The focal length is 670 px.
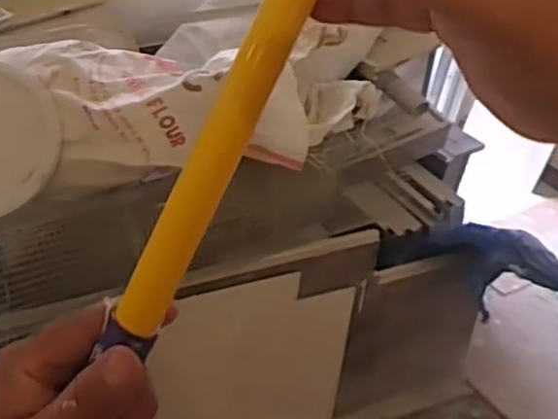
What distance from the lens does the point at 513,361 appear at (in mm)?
2115

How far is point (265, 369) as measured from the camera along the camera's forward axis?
1570 mm

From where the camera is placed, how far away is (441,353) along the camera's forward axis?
5.934ft

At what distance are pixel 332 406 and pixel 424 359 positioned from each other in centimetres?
25.6

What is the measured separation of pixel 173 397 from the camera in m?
1.473

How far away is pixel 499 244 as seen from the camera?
1648 millimetres

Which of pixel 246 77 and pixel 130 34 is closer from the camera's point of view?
pixel 246 77

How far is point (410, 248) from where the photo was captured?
182.1 cm

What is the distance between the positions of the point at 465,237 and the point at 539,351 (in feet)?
1.844

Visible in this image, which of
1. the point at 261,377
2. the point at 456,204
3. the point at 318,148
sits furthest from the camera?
the point at 456,204

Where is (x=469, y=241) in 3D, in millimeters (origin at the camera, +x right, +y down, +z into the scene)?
(413, 60, 1670)

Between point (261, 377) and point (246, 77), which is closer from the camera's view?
point (246, 77)

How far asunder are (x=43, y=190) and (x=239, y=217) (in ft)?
1.465

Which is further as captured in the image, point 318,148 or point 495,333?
point 495,333

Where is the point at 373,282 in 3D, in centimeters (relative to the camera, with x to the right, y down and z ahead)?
(20.2, 15.6, 165.6)

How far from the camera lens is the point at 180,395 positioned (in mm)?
1486

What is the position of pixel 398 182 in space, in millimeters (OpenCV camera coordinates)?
(294, -78, 1833)

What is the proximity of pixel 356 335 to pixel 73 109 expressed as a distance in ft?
3.006

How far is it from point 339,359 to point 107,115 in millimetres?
842

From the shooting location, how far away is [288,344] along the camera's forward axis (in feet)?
5.193

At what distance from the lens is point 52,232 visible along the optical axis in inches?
46.79

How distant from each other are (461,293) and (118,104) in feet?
3.106

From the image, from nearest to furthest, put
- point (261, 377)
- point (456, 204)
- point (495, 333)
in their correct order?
point (261, 377)
point (456, 204)
point (495, 333)
